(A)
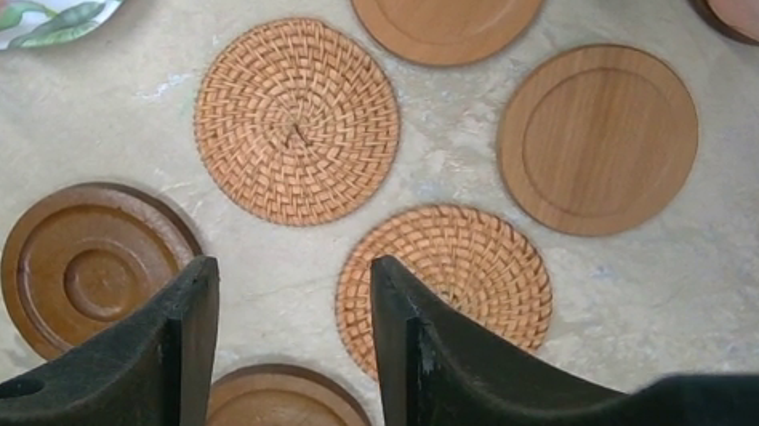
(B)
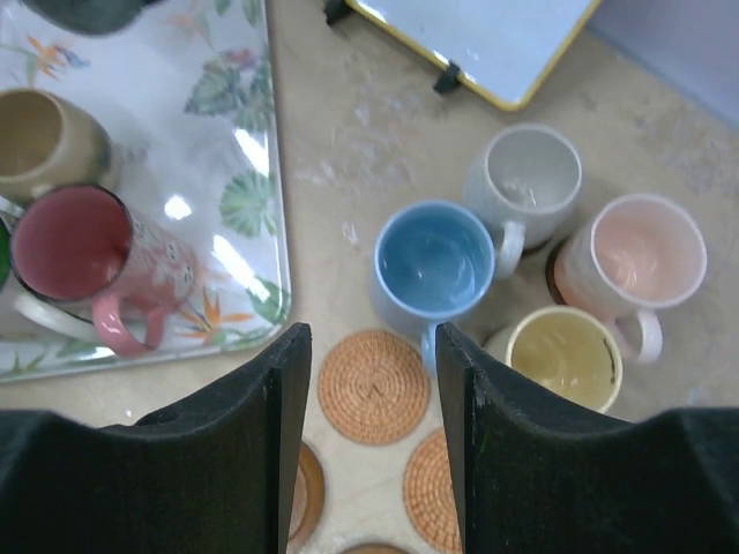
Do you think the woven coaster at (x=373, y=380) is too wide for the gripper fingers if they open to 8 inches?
no
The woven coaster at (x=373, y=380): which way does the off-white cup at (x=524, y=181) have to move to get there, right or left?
left
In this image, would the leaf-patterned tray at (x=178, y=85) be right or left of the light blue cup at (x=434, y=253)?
left
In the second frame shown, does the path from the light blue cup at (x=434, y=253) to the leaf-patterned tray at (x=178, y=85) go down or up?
up
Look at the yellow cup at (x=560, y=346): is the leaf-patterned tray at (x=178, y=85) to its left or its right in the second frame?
left
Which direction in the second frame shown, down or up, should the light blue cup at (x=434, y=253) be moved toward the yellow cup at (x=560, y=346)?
down
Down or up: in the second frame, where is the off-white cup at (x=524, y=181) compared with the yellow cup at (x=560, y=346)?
up
